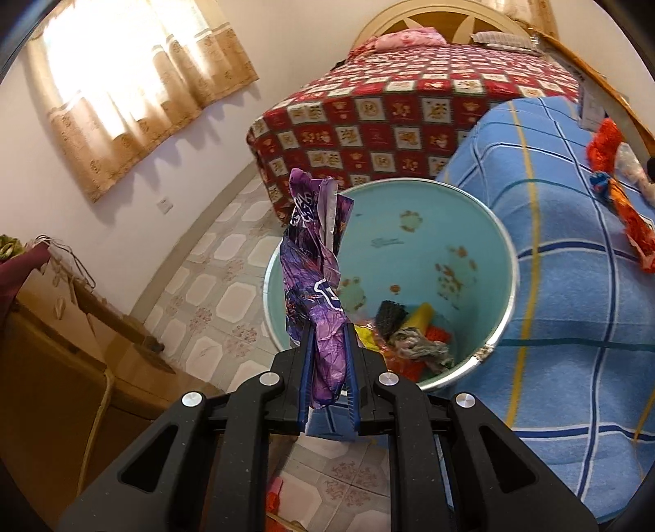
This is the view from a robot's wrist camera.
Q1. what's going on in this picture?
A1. a gripper is holding a crumpled purple wrapper over a round teal tub with some trash in it, in a bedroom with a red patterned bed and a blue plaid cloth.

Q2. The crumpled purple wrapper at x=317, y=262 — depth? Roughly is fine.
A2. 14 centimetres

Q3. How far off is the teal bin at x=506, y=262 from whoever took this picture? Roughly is fine.
A3. 16 centimetres

Q4. Find the depth of the spot at pixel x=160, y=203. Roughly is fine.
A4. 125 centimetres

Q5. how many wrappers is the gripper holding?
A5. it's holding one wrapper.

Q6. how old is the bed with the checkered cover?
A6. can't tell from the photo

